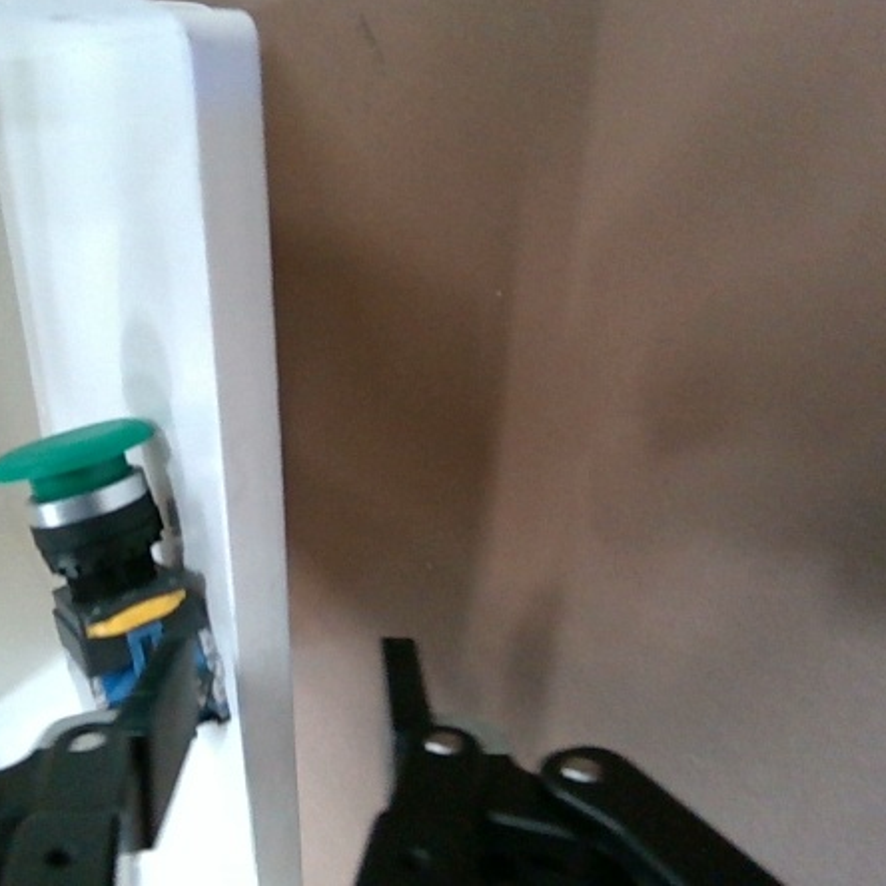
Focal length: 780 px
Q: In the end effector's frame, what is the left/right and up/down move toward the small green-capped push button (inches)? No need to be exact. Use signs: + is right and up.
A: (-2, 2)
